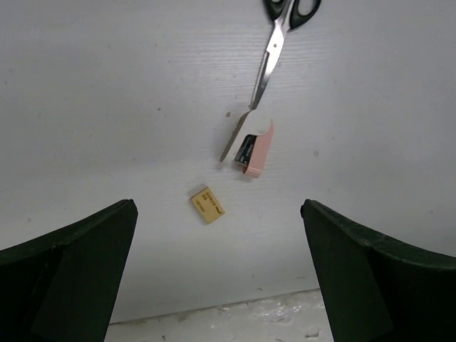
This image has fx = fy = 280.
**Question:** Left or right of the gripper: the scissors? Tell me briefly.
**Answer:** The answer is right.

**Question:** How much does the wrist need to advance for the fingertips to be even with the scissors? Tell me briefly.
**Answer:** Approx. 23.1 centimetres.

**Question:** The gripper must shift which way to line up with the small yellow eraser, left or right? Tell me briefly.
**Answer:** The small yellow eraser? left.

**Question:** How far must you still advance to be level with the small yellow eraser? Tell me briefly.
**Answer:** Estimated 7.6 centimetres.

